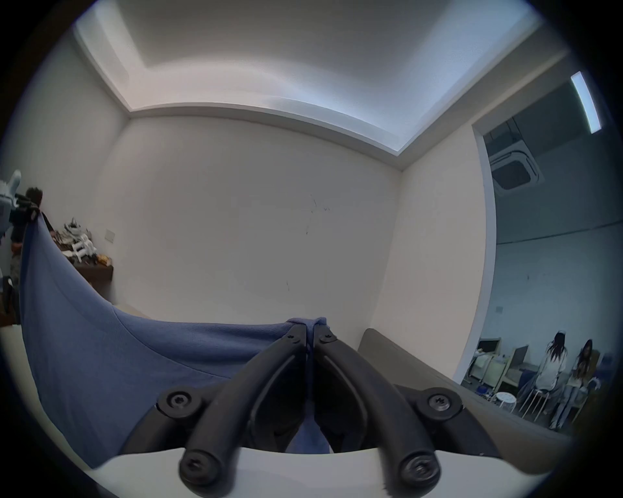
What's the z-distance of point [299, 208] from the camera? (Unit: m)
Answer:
1.30 m
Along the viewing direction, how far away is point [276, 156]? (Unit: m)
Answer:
1.31 m
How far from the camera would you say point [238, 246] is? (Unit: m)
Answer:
1.21 m
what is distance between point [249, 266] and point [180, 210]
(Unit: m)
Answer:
0.72 m
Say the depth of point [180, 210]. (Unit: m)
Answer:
1.17 m
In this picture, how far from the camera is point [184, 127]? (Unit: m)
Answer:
1.22 m
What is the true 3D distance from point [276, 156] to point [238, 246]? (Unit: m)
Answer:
0.75 m
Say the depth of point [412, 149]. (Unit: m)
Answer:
1.15 m
